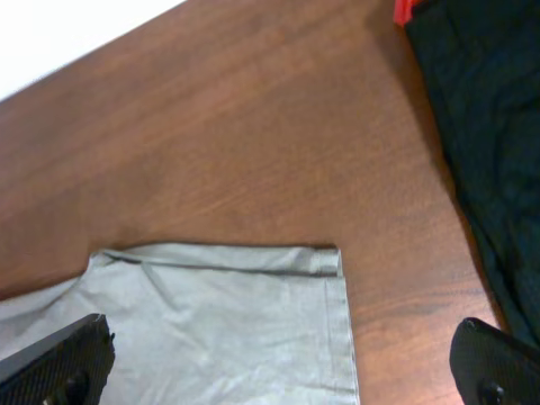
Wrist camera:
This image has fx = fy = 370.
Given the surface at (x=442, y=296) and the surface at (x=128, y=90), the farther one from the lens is the surface at (x=128, y=90).
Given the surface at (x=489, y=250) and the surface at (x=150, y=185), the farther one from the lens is the surface at (x=150, y=185).
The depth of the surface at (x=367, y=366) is 13.7in.
